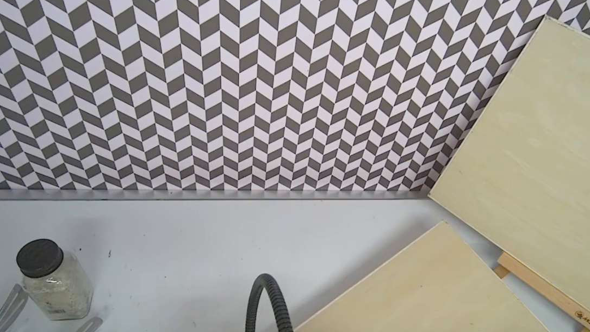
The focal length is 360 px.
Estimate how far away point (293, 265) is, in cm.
62.5
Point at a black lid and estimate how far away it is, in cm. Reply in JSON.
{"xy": [41, 255], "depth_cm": 44.3}
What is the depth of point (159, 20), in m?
0.46
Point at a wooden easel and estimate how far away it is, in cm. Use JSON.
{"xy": [508, 266], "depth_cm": 60.8}
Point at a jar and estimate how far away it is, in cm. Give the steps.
Location: (59, 287)
Endpoints: (31, 241), (77, 318)
Span in pixels = √((77 - 31)² + (318 - 241)²) = 90 px
Real span ≈ 11.9 cm
Depth = focal length · real span / span in pixels = 360 · 11.9 / 90 = 47.6 cm
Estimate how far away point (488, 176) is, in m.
0.60
